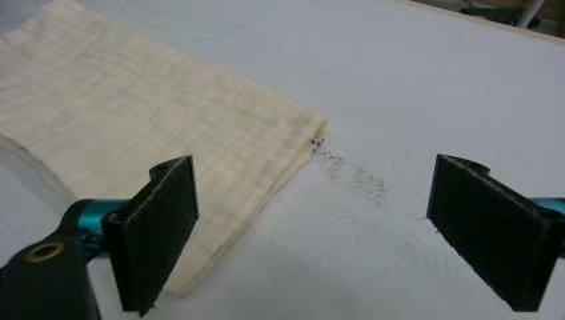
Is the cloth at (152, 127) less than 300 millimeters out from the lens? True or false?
true

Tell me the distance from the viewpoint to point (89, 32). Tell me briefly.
Depth: 263 millimeters.

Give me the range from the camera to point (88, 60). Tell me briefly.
Somewhere near 252 millimeters.

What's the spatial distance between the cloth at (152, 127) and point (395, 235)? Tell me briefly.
172 millimeters or so.

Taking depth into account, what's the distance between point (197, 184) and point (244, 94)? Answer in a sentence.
It's about 75 millimeters.

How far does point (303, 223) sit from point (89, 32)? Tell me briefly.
Roughly 262 millimeters.

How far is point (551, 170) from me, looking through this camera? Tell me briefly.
Estimated at 190 millimeters.

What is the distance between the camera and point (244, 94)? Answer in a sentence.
Point (244, 94) sits about 208 millimeters away.

